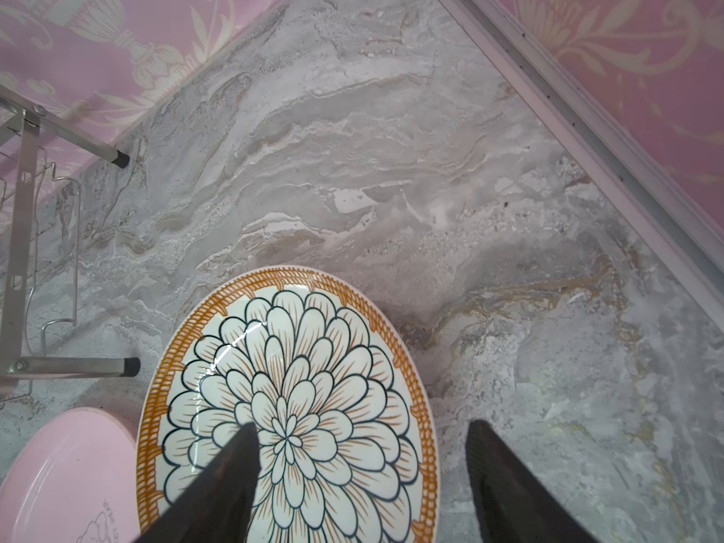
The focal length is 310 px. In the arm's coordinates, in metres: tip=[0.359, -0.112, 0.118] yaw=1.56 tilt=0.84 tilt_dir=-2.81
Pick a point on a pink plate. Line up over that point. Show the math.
Pink plate: pixel (67, 491)
Spot straight below the gripper: (408, 408)
Gap right in the picture ≈ -0.321 m
Gap up in the picture ≈ -0.076 m
Picture right, in the arm's axes = (cos(yaw), sin(yaw)) = (cos(1.56), sin(1.56)) = (0.011, 1.000)
Picture up, in the arm's axes = (-sin(yaw), cos(yaw)) = (-1.000, 0.011)
Move = gap right × picture right + gap up × picture up = -0.321 × (0.011, 1.000) + (-0.076) × (-1.000, 0.011) = (0.072, -0.322) m
Goal = tip + move = (0.359, -0.112) + (0.072, -0.322) = (0.431, -0.434) m
Length of the move = √(0.072² + (-0.322)²) = 0.330 m
Lined up before the move (within 0.02 m)? 0.330 ≥ 0.02, so no
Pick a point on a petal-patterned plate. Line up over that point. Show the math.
Petal-patterned plate: pixel (288, 355)
Spot straight below the gripper: (408, 408)
Gap right in the picture ≈ -0.093 m
Gap up in the picture ≈ 0.029 m
Picture right, in the arm's axes = (cos(yaw), sin(yaw)) = (cos(1.56), sin(1.56)) = (0.011, 1.000)
Picture up, in the arm's axes = (-sin(yaw), cos(yaw)) = (-1.000, 0.011)
Move = gap right × picture right + gap up × picture up = -0.093 × (0.011, 1.000) + 0.029 × (-1.000, 0.011) = (-0.030, -0.093) m
Goal = tip + move = (0.359, -0.112) + (-0.030, -0.093) = (0.329, -0.205) m
Length of the move = √((-0.030)² + (-0.093)²) = 0.098 m
Lined up before the move (within 0.02 m)? 0.098 ≥ 0.02, so no
